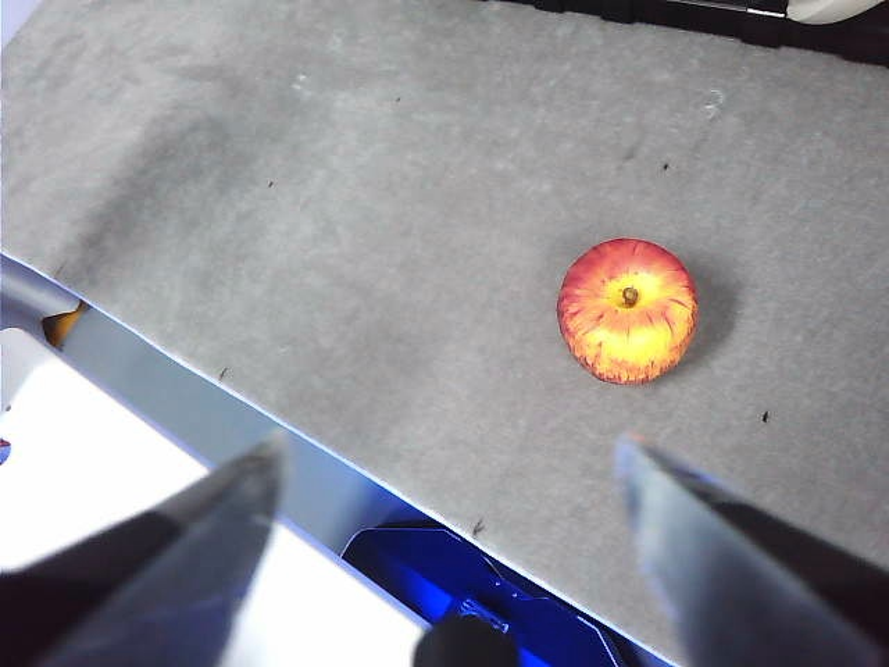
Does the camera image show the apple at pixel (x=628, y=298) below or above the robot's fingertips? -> Above
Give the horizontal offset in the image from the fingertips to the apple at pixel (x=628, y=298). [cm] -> 9 cm to the right
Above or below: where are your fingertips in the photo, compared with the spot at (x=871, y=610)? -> Above
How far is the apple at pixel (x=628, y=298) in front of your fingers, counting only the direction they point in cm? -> Roughly 18 cm
